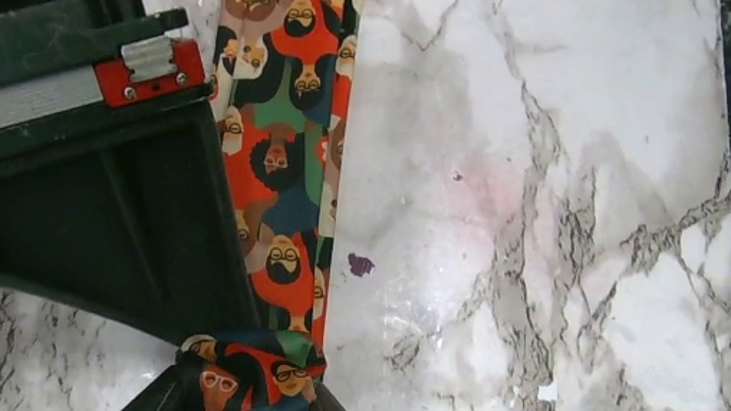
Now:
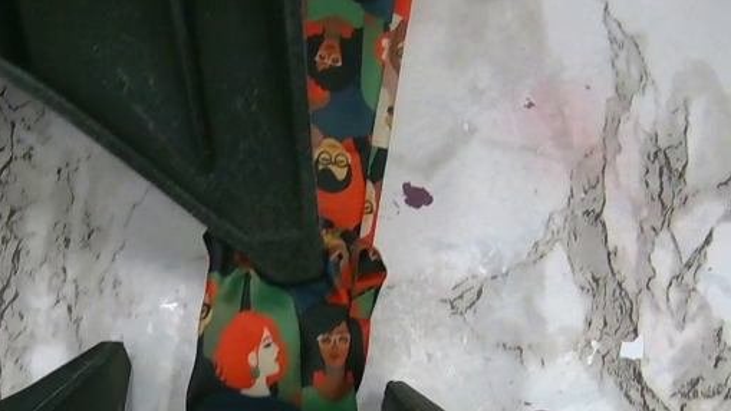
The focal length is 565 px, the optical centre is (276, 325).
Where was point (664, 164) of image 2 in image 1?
[574, 226]
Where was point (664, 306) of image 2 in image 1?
[574, 353]
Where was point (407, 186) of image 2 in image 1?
[352, 256]
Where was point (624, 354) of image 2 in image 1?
[540, 397]
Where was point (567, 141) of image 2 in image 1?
[492, 209]
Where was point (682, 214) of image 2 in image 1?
[590, 271]
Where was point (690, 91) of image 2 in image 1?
[596, 159]
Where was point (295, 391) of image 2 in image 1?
moved
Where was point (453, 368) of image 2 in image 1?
out of view
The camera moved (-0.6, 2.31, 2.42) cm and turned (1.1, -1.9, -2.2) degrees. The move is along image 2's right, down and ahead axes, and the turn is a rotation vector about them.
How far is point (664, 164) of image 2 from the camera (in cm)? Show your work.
Match in image 1: (574, 226)
Lens distortion: small
Without the rotation = (574, 226) rotated by (-1.1, 1.9, 2.2) degrees = (601, 247)
Parallax in y = 247 − 164 = 83 px
Pixels from centre = 247 − 325 = -78 px
Depth = (focal length × move down − pixels from centre × move ahead) ÷ parallax = (565 × 2.31 − (-78) × 2.42) ÷ 83 = (1305.15 − (-188.76)) ÷ 83 = 1493.91 ÷ 83 = 18.0 cm
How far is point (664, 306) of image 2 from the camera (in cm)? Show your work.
Match in image 1: (574, 353)
Lens distortion: small
Without the rotation = (574, 353) rotated by (-1.1, 1.9, 2.2) degrees = (597, 377)
Parallax in y = 377 − 306 = 71 px
Pixels from centre = 377 − 325 = 52 px
Depth = (focal length × move down − pixels from centre × move ahead) ÷ parallax = (565 × 2.31 − 52 × 2.42) ÷ 71 = (1305.15 − 125.84) ÷ 71 = 1179.31 ÷ 71 = 16.6 cm
